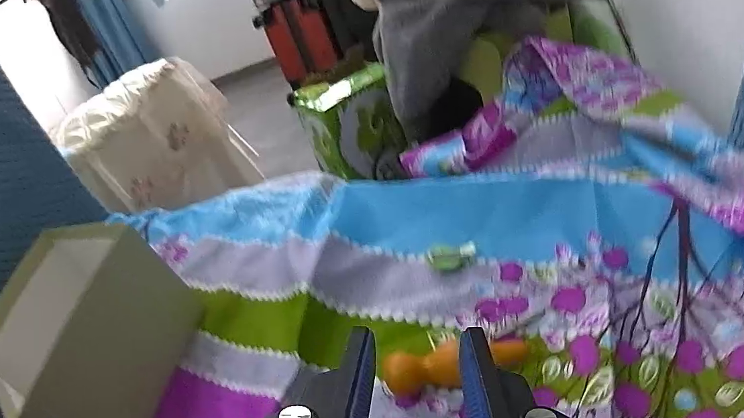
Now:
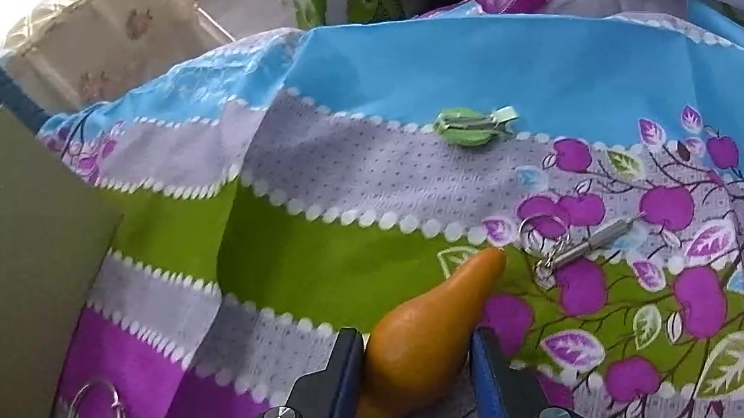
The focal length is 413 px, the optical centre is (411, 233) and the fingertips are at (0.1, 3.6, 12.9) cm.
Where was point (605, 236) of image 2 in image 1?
[527, 320]
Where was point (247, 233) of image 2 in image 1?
[314, 324]
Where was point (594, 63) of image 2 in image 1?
[529, 207]
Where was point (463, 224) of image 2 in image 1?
[442, 317]
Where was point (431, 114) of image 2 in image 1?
[423, 249]
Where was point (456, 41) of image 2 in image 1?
[440, 196]
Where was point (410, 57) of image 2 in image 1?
[411, 207]
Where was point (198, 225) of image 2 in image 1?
[274, 317]
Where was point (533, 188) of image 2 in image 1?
[484, 294]
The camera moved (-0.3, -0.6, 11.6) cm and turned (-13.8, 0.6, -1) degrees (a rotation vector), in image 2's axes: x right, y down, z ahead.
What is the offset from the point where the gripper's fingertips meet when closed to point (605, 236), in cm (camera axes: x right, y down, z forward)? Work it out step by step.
Same point in image 1: (527, 320)
Lens distortion: too large to triangulate
Depth by eye ~ 14.5 cm
Right of the camera ~ 7.4 cm
Down from the camera ~ 0.1 cm
From the fingertips = (right, down, depth) - fingertips = (7.4, 0.1, 14.5) - (0.1, 3.6, 12.9) = (7.3, -3.5, 1.6) cm
Between the fingers? no
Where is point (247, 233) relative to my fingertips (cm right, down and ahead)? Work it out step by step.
Same point in image 1: (314, 324)
Lens distortion: small
Without the rotation = (314, 324) rotated by (13.8, -0.6, 1) degrees = (311, 221)
Disparity in x = 311 - 247 = 64 px
Pixels from centre = 311 - 411 = -100 px
Depth = (focal length * move right - pixels from centre * move ahead) / disparity = (413 * (-0.3) - (-100) * 11.6) / 64 = (-123.9 - (-1160)) / 64 = 1036.1 / 64 = 16.2 cm
Right of the camera ~ -6.8 cm
Down from the camera ~ 0.0 cm
From the fingertips = (right, down, depth) - fingertips = (-6.8, 0.0, 16.2) - (0.1, 3.6, 12.9) = (-6.9, -3.6, 3.3) cm
Between the fingers? no
